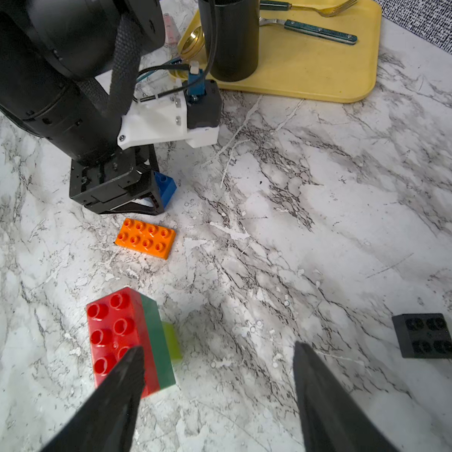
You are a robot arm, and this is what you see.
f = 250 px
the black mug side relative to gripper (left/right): right
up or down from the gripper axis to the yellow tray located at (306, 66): up
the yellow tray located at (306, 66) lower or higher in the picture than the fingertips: higher
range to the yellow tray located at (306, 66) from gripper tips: 0.418 metres
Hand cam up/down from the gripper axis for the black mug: up
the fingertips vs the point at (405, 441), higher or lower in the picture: higher
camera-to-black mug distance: 0.372 metres
